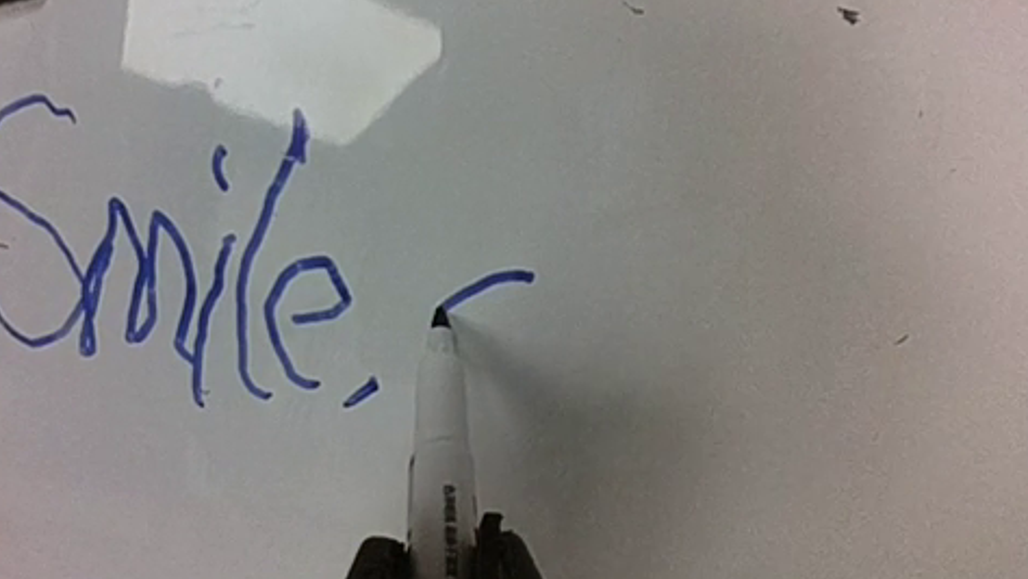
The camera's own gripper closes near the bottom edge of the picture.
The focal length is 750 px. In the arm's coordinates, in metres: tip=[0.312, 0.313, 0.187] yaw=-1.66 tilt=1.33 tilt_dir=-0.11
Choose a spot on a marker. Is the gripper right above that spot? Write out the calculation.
Marker: pixel (439, 452)
Going straight down, the gripper lands at: (453, 567)
Error right in the picture ≈ -0.003 m
Error up in the picture ≈ 0.019 m
Picture right, in the arm's axes = (cos(yaw), sin(yaw)) = (cos(-1.66), sin(-1.66)) = (-0.089, -0.996)
Picture up, in the arm's axes = (-sin(yaw), cos(yaw)) = (0.996, -0.089)
Move = error right * picture right + error up * picture up = -0.003 * (-0.089, -0.996) + 0.019 * (0.996, -0.089) = (0.019, 0.001) m
Target = tip + move = (0.312, 0.313) + (0.019, 0.001) = (0.331, 0.314) m
Length of the move = sqrt(0.019^2 + 0.001^2) = 0.019 m
Lined up (within 0.02 m)? 0.019 < 0.02, so yes
